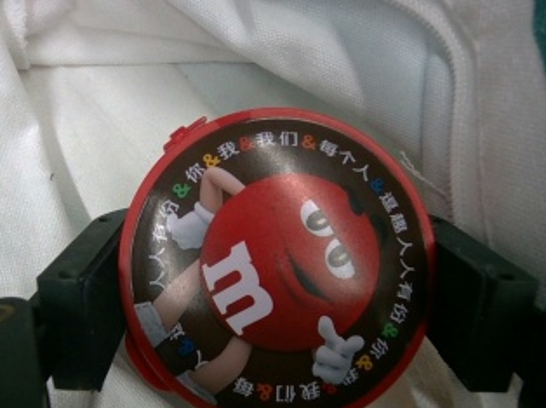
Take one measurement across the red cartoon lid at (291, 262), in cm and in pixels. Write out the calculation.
Real span ≈ 5.7 cm
Endpoints: (120, 262), (432, 262)
Span in the image = 432 − 120 = 312 px
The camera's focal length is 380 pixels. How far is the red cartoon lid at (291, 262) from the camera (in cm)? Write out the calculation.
Depth = focal length × real span / span in the image = 380 × 5.7 / 312 = 6.9 cm
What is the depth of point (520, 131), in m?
0.075
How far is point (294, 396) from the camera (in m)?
0.068
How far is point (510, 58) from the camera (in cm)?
7.6
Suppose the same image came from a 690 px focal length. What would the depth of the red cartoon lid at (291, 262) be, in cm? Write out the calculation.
Depth = focal length × real span / span in the image = 690 × 5.7 / 312 = 12.6 cm
